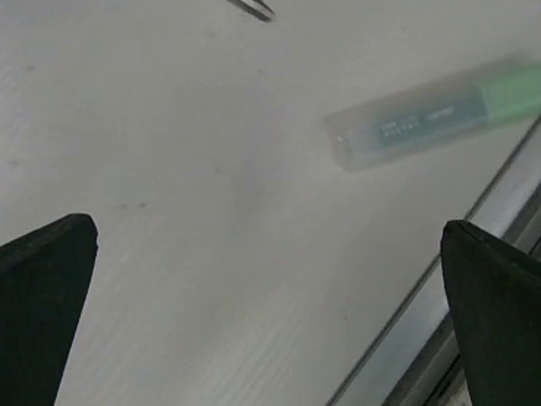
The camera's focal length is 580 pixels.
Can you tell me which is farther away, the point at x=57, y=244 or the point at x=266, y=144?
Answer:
the point at x=266, y=144
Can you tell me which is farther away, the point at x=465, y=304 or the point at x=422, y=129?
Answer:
the point at x=422, y=129
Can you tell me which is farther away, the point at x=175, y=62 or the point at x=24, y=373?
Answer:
the point at x=175, y=62
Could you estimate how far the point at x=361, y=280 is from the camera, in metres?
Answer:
0.272 m
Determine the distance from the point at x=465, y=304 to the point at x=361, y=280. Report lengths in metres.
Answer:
0.143 m
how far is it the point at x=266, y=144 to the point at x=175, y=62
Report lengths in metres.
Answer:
0.055 m
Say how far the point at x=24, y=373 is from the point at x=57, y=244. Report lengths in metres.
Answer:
0.028 m
